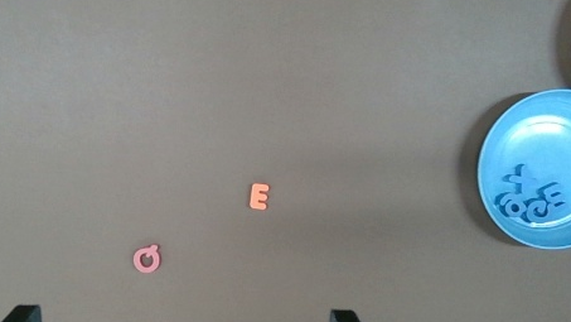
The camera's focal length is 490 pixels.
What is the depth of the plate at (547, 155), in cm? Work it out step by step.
Physical span ≈ 19.5 cm
Opposite edges: (547, 91), (547, 248)
Apparent span = 248 − 91 = 157 px
Depth = focal length × physical span ÷ apparent span = 490 × 19.5 ÷ 157 = 60.9 cm
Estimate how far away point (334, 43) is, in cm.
60.8
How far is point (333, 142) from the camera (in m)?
0.617
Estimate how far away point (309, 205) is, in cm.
62.3
